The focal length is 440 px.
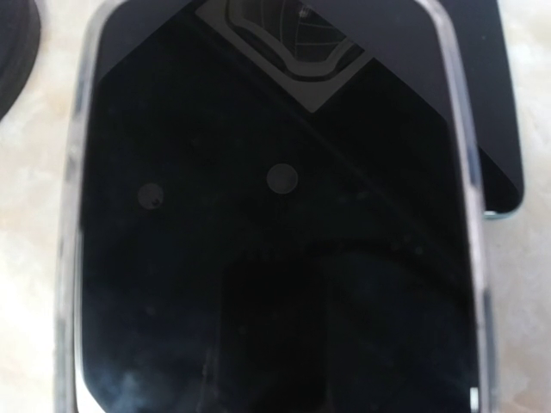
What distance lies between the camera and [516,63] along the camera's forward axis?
0.583ft

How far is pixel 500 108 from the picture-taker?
160mm

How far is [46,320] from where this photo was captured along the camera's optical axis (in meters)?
0.148

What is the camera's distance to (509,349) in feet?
0.480

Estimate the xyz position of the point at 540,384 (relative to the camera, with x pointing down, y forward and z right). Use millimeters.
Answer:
(67, 143, 101)

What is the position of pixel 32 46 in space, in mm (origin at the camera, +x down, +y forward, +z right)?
(-70, 172, -105)

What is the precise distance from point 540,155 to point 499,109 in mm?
29

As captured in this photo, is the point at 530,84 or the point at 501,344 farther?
the point at 530,84

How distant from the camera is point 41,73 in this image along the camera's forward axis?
17.4cm

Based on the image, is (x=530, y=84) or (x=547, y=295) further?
(x=530, y=84)

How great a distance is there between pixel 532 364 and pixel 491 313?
0.086 ft

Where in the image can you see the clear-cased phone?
[275,224]

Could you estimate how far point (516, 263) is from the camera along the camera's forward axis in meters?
0.155

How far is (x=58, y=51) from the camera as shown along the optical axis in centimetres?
17.7

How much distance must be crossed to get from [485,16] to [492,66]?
2.5cm

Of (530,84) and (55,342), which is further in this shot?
(530,84)

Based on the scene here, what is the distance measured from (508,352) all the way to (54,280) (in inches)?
6.69

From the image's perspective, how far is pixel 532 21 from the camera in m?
0.184
